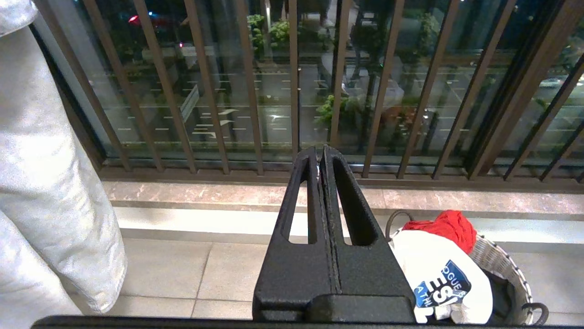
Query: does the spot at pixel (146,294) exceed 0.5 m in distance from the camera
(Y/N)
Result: Y
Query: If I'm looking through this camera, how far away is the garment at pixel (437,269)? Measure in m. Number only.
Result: 0.718
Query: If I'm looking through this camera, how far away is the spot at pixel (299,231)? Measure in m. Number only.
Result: 1.173
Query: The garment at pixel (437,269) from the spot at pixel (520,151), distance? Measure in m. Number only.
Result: 0.602
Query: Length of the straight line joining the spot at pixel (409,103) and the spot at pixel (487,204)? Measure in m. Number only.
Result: 0.493
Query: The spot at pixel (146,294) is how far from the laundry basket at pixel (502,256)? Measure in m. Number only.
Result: 1.262
